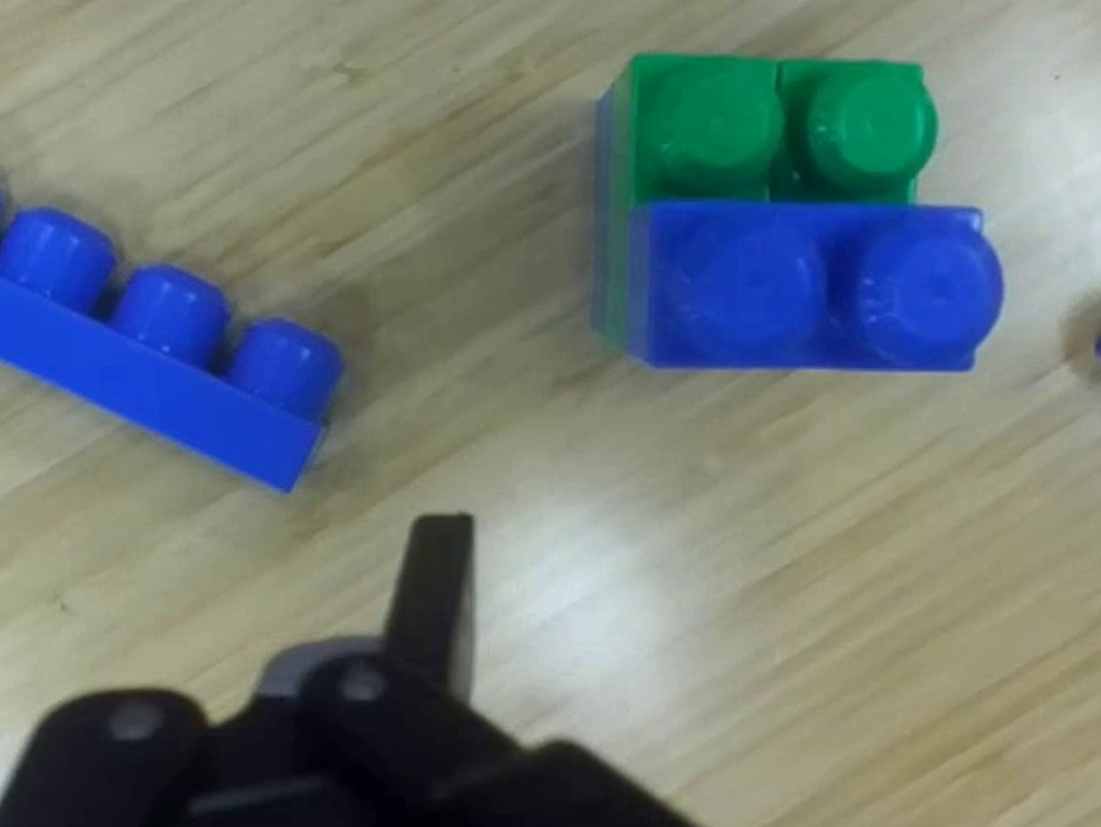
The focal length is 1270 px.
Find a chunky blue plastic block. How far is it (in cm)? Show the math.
Pixel: (9, 292)
Edges: (46, 380), (110, 243)
Apparent size = √((110 − 46)² + (380 − 243)²) = 151 px
True size ≈ 3.8 cm
Depth = focal length × true size ÷ apparent size = 1270 × 3.8 ÷ 151 = 32.0 cm
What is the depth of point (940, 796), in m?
0.376
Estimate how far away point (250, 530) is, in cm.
35.3
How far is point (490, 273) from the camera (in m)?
0.348
